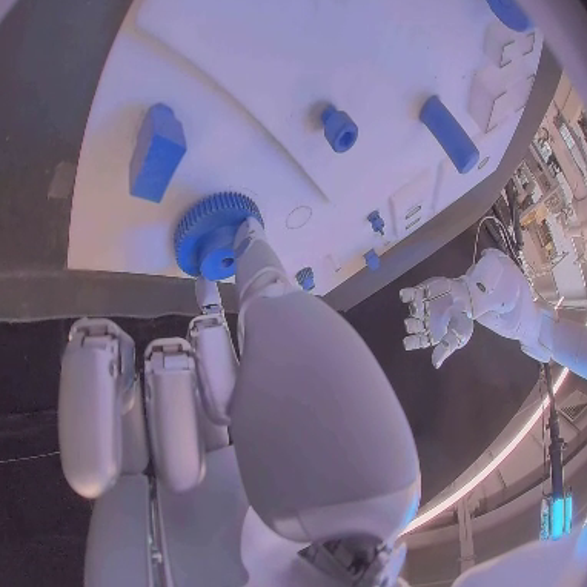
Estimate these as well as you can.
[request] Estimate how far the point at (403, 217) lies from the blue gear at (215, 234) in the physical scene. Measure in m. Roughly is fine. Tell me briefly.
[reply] Around 0.23 metres.
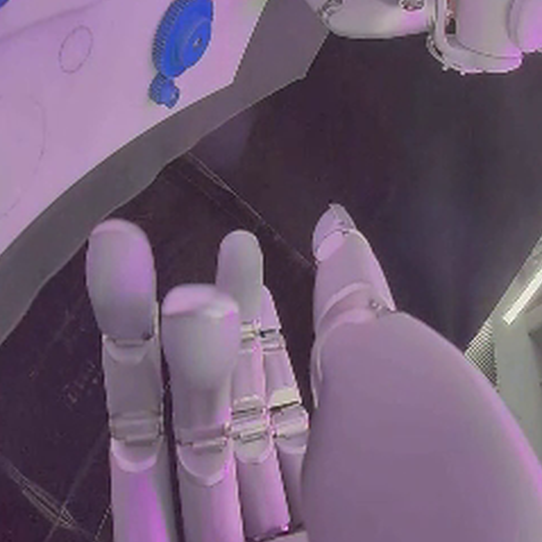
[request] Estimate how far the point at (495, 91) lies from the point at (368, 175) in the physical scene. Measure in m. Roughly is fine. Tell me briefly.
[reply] Around 0.56 metres.
